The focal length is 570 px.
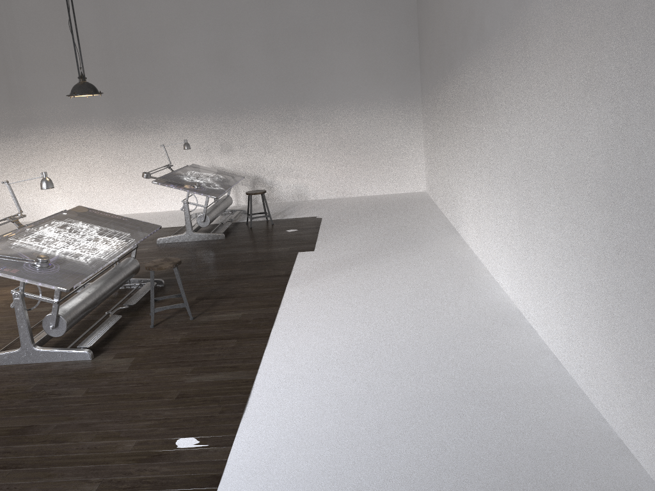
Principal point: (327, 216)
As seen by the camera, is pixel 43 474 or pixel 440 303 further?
pixel 440 303

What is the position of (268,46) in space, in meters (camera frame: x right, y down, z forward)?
(-1.04, -2.97, 9.97)

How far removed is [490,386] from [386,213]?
536 centimetres

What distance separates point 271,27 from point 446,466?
338 inches

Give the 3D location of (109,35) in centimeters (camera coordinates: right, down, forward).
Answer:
(-386, -320, 1004)

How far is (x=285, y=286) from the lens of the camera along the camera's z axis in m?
5.71

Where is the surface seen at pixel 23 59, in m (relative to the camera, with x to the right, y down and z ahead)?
(-5.46, -2.81, 10.19)

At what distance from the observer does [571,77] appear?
3.17 meters

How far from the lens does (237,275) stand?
619cm

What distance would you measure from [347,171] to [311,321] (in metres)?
5.89

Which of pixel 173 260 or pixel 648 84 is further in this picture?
pixel 173 260

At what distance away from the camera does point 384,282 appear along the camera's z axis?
18.2 feet

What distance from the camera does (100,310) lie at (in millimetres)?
5454

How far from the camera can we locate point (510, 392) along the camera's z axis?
11.1 feet

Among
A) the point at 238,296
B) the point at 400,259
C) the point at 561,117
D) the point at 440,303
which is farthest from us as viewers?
the point at 400,259

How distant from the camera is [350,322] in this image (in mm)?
4653

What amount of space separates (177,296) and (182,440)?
7.22 feet

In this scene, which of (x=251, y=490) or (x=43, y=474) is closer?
(x=251, y=490)

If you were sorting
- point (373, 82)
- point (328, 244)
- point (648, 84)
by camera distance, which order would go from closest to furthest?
1. point (648, 84)
2. point (328, 244)
3. point (373, 82)

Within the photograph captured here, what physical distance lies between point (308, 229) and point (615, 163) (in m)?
5.66

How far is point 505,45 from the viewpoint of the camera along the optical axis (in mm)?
4446

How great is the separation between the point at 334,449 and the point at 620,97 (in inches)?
88.3

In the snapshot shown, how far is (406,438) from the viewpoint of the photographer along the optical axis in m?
3.03
